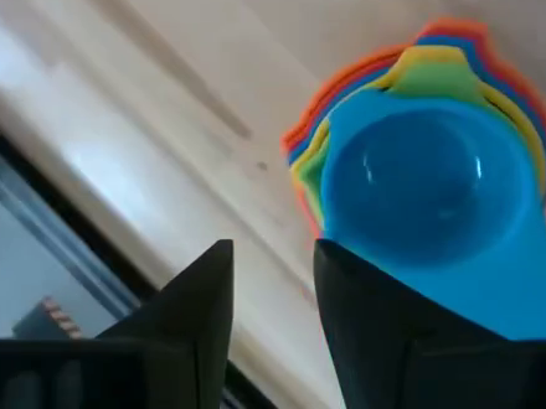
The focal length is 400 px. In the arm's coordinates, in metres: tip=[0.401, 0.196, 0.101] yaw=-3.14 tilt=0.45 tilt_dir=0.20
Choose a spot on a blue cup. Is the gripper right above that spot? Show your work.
Blue cup: at (426, 186)
Spot straight below the gripper: (318, 202)
Offset right in the image ~ 0.033 m
Offset up in the image ~ 0.005 m
Image right, in the arm's axes = (cos(yaw), sin(yaw)) = (cos(-3.14), sin(-3.14)) = (-1.000, -0.002)
Image up, in the arm's axes = (-sin(yaw), cos(yaw)) = (0.002, -1.000)
Move = offset right * image right + offset up * image up = 0.033 * (-1.000, -0.002) + 0.005 * (0.002, -1.000) = (-0.033, -0.005) m
New position = tip + move = (0.401, 0.196) + (-0.033, -0.005) = (0.368, 0.191) m
Length of the move = sqrt((-0.033)**2 + (-0.005)**2) = 0.033 m
Lined up (within 0.02 m)? 0.033 >= 0.02, so no
